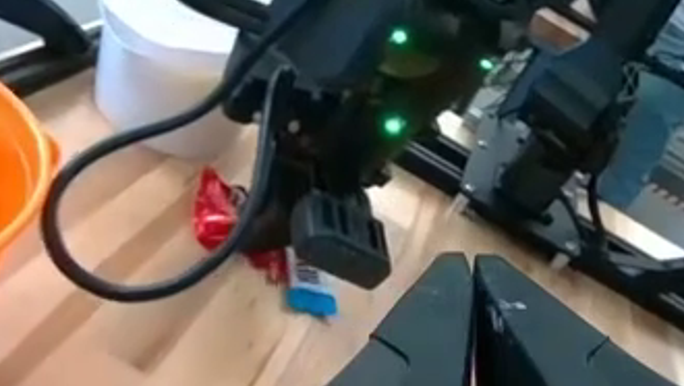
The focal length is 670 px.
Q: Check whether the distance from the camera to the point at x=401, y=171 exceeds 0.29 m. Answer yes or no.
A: yes
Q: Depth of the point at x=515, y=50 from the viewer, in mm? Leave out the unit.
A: 336
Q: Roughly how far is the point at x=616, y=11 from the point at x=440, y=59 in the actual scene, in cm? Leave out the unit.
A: 27.0
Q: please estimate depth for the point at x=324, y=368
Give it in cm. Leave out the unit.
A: 39.7
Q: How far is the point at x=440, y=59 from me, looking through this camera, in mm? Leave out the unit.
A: 312
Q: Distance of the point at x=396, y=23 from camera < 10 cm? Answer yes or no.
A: no
